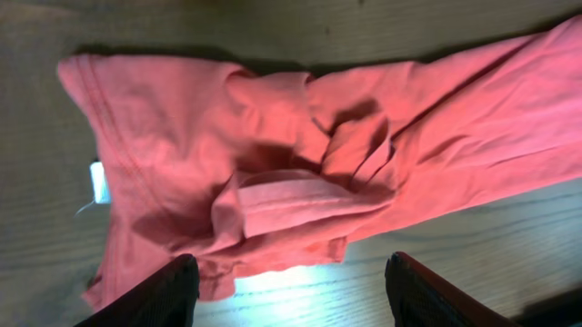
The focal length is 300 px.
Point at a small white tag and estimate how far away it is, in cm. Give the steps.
Position in the image: (102, 195)
Endpoints: (97, 161), (102, 203)
Apparent size = √((102 - 97)² + (203 - 161)²) = 42 px
Real size ≈ 3.3 cm
Distance = focal length · real size / apparent size = 300 · 3.3 / 42 = 23.6 cm
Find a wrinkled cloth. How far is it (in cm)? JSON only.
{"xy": [269, 167], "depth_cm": 24.2}
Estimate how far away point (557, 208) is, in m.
0.336
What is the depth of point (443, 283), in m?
0.072
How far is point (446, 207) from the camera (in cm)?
29.6
